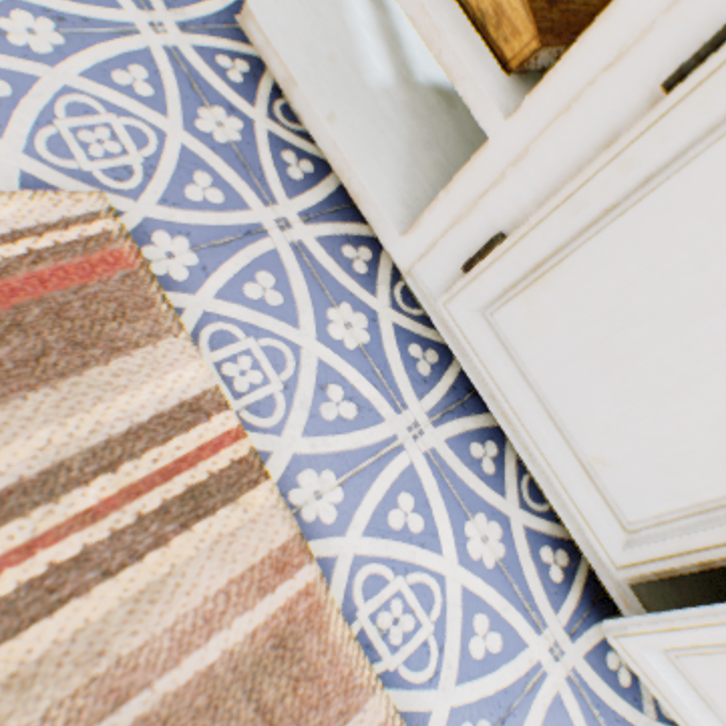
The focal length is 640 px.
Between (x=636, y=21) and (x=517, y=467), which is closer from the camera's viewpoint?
(x=636, y=21)

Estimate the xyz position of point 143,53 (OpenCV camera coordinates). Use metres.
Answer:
(-0.38, -0.56, 1.20)

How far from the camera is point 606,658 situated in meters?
1.11

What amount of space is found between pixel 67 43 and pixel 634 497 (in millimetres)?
1194

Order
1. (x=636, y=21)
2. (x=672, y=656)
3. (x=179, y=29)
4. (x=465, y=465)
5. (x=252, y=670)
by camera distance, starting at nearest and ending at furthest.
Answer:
(x=636, y=21), (x=252, y=670), (x=672, y=656), (x=465, y=465), (x=179, y=29)

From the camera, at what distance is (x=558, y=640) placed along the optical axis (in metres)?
1.08

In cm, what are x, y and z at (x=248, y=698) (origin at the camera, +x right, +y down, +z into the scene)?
(-14, 41, 82)

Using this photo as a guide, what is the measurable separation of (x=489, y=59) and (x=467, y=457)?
0.66 m

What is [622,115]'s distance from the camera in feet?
2.53

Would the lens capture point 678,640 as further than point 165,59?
No

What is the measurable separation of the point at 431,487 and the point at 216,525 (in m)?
0.37

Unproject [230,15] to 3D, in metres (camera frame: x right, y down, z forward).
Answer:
(-0.26, -0.71, 1.34)

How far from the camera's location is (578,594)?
114 cm

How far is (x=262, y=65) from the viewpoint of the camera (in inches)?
52.2

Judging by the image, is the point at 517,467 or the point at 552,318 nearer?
the point at 552,318

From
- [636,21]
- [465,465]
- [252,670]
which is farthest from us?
[465,465]

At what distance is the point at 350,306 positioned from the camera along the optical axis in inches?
46.3

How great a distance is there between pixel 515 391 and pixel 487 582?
0.32 m

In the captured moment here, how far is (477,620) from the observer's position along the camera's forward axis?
3.38 feet

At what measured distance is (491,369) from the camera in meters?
1.07

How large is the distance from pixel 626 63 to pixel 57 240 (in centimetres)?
80

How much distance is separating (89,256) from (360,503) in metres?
0.54

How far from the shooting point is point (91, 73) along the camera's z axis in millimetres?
1130
